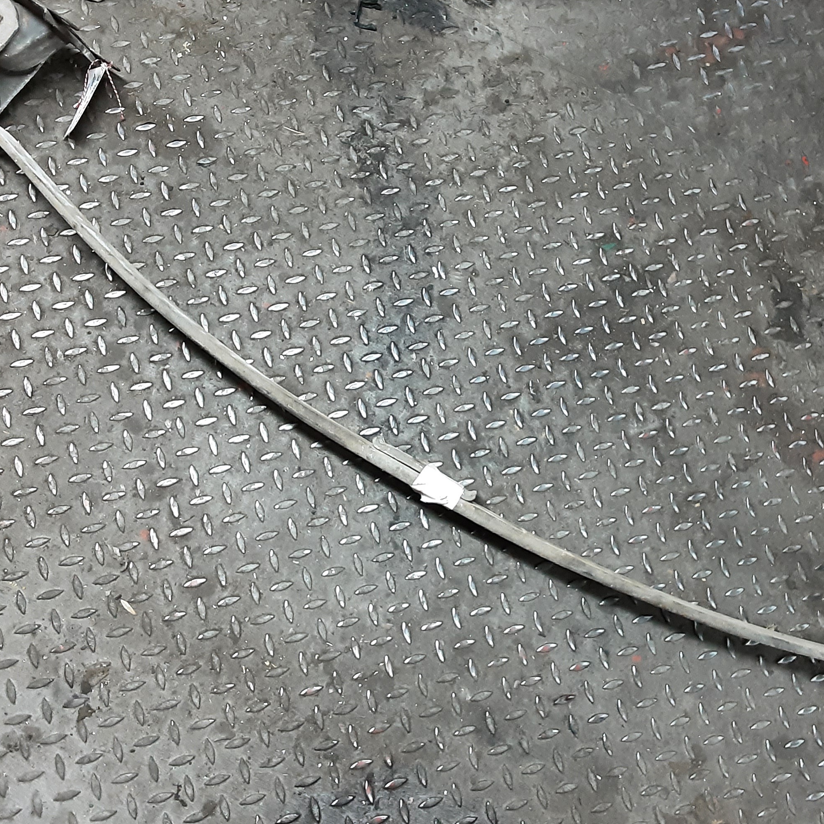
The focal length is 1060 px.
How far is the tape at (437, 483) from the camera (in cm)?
119.1
